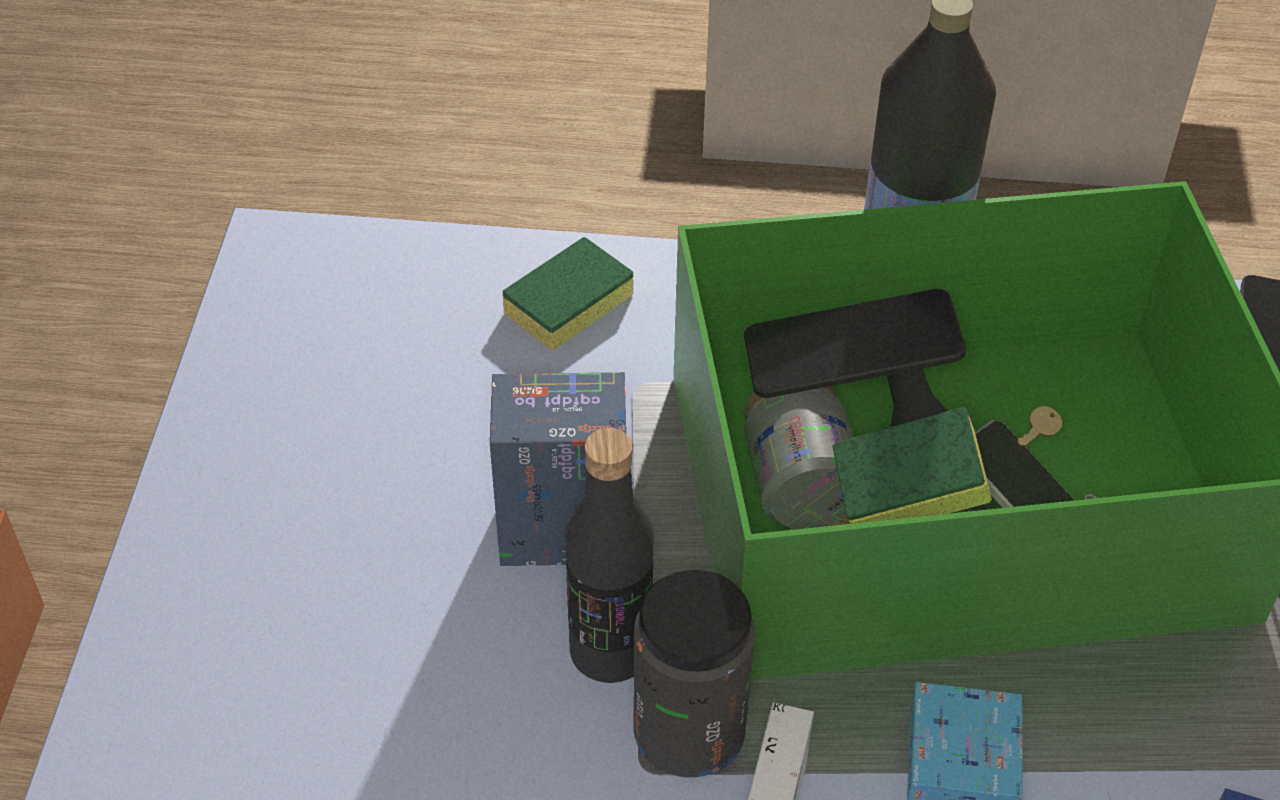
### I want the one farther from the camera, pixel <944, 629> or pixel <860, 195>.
pixel <860, 195>

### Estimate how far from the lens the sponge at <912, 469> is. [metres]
1.26 meters

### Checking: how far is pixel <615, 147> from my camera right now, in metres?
3.11 meters

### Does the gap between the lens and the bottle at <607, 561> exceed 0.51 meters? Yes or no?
yes

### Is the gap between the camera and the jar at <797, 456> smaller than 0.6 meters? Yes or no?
no

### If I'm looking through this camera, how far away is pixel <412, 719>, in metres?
1.30 meters

